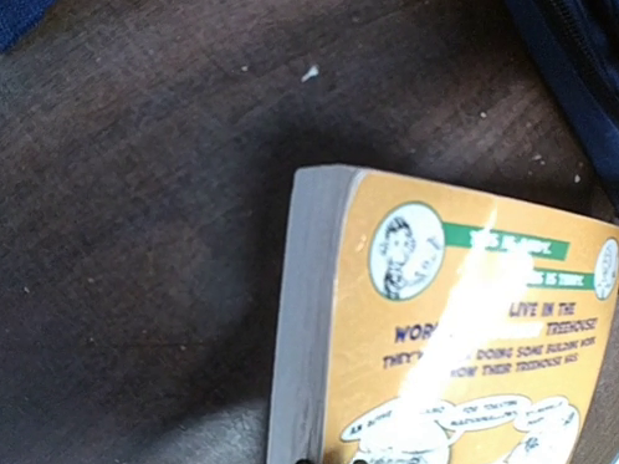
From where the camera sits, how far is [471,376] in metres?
0.10

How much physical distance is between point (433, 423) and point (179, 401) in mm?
69

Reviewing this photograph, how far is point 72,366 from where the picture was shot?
0.09m

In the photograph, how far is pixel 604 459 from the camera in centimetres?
18.9

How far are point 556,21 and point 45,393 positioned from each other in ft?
0.60

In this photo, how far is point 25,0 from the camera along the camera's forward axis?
3.05 inches

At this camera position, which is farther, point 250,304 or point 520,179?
point 520,179

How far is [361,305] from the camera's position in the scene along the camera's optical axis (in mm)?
86

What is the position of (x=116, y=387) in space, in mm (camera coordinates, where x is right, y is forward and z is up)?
(-52, 99, -41)

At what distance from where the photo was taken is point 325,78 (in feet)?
0.36

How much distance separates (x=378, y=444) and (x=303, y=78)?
9.6cm

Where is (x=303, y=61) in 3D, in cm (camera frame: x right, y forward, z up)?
(-0.2, 10.7, 4.6)

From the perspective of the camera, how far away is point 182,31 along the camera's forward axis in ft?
0.31

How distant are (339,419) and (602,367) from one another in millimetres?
168

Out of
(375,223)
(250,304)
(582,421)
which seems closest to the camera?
(375,223)

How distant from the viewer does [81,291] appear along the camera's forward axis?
9.4 cm

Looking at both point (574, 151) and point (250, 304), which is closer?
point (250, 304)

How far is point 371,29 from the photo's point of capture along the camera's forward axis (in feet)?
0.37

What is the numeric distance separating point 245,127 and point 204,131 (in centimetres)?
1.0

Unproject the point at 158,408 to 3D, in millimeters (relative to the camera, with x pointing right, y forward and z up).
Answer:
(-42, 103, -48)

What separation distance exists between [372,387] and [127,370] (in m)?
0.06

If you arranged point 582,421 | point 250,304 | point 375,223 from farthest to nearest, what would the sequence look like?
point 582,421
point 250,304
point 375,223

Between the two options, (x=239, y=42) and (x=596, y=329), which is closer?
(x=239, y=42)
